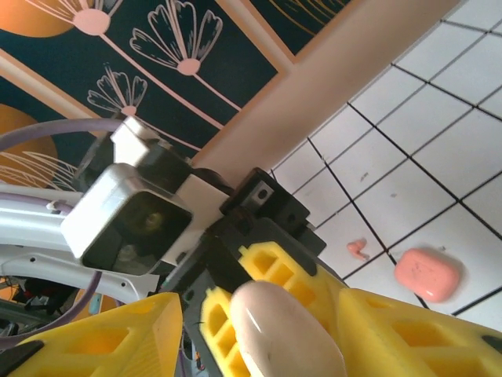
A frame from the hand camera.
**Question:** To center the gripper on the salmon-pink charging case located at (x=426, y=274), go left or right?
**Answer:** right

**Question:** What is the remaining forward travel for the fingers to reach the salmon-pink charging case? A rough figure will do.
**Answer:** 185 millimetres

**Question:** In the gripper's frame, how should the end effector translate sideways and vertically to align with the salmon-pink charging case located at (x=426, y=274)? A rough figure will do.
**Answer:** right 183 millimetres; down 151 millimetres

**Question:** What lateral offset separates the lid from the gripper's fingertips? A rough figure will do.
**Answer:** right 7 millimetres

